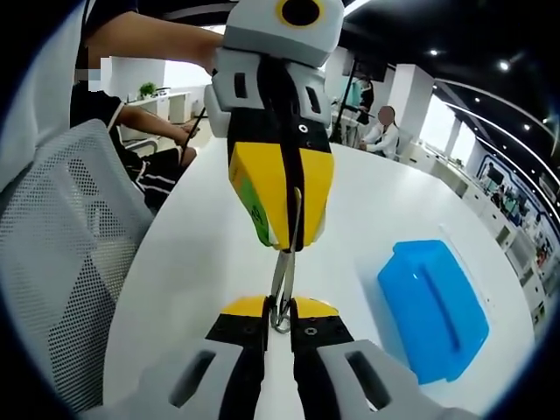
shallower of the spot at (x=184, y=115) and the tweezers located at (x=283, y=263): The tweezers located at (x=283, y=263).
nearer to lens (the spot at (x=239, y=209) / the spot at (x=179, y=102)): The spot at (x=239, y=209).
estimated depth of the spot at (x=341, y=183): 38.3 cm.
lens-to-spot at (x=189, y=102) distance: 317.5 cm.
